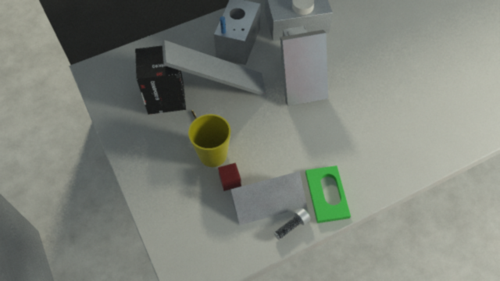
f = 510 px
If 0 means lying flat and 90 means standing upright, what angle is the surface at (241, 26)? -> 1 deg
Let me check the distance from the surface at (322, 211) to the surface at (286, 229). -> 0.070 m
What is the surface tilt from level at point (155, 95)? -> 90 deg
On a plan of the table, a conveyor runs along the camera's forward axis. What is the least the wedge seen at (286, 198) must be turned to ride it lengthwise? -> 75 deg
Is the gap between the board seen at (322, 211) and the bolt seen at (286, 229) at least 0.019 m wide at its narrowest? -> no
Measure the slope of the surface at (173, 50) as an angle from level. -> 36 deg
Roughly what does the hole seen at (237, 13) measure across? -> 0.032 m
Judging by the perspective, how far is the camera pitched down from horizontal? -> 59 deg
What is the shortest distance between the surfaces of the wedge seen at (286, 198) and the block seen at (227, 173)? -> 0.019 m
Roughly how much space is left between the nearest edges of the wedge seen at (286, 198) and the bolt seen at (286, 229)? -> 0.009 m
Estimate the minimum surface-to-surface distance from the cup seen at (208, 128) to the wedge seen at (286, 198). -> 0.064 m
